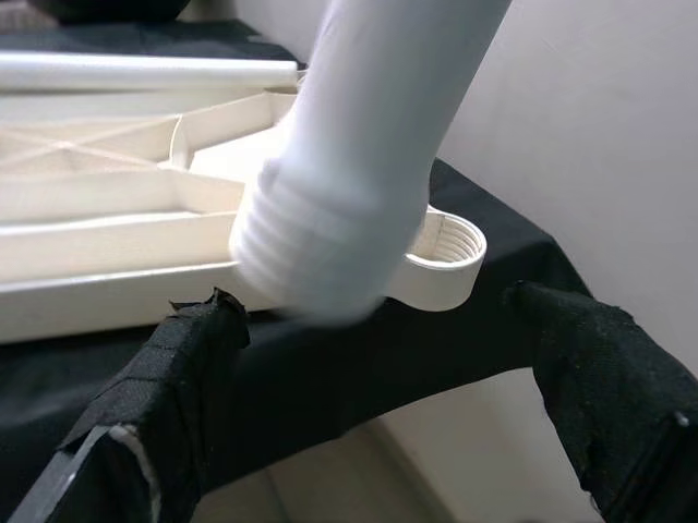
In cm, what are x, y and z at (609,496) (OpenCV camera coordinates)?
(3.9, 3.6, 6.7)

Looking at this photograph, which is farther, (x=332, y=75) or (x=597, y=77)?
(x=597, y=77)

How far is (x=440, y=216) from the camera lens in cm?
26.6

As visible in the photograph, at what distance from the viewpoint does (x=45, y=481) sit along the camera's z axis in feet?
0.182

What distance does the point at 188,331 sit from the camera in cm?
8.0

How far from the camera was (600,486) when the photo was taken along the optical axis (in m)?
0.069

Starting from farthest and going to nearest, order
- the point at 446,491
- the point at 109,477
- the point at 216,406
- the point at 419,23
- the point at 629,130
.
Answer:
the point at 446,491 > the point at 629,130 > the point at 419,23 > the point at 216,406 > the point at 109,477

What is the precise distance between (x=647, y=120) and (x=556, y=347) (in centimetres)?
34.5

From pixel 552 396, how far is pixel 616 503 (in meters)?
0.021

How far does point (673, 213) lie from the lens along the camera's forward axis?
0.350 m

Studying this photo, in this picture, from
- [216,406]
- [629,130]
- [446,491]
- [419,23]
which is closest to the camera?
[216,406]

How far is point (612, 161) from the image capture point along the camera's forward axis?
0.377 m

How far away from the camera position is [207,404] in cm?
7.7

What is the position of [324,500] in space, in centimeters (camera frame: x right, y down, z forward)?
(-5.5, 46.6, 84.5)

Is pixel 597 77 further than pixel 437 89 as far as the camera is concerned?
Yes

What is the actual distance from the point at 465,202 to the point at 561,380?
11.37 inches

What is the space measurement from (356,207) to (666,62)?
0.324 metres

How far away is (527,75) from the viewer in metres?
0.415

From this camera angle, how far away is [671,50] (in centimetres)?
31.9

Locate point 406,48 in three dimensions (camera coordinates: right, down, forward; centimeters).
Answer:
(1.4, -5.4, 11.4)

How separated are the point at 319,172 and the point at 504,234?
224 millimetres

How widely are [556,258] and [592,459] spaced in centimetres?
28.7
